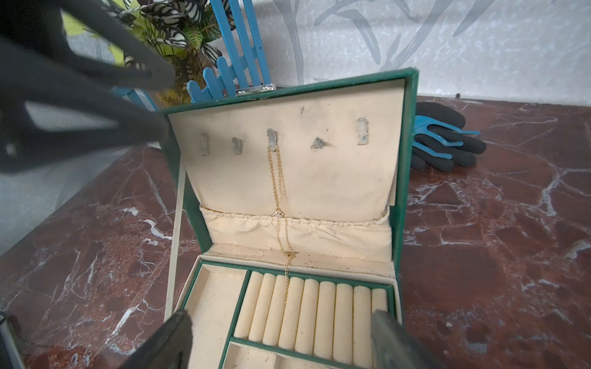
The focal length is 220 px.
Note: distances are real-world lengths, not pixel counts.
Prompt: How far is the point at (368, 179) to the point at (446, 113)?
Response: approximately 11.2 inches

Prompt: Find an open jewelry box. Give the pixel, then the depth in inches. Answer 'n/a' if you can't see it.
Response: (407, 164), 7.5 inches

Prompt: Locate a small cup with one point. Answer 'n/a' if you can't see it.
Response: n/a

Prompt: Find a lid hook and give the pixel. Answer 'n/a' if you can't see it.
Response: (271, 139)

